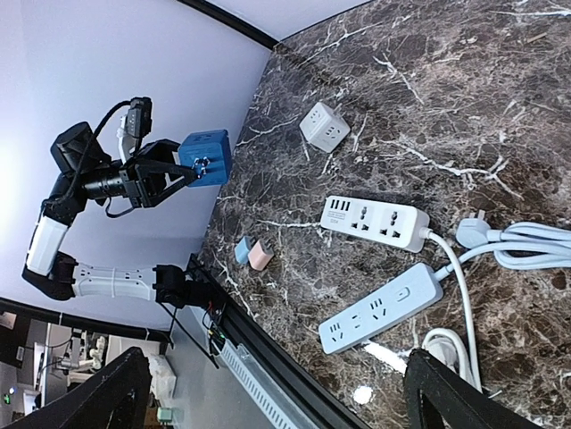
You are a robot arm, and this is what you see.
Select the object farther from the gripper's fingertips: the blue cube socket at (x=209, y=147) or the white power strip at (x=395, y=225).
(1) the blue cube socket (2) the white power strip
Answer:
1
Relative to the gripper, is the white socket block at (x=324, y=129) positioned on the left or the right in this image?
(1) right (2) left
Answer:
1
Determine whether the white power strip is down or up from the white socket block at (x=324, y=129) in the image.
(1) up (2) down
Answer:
2
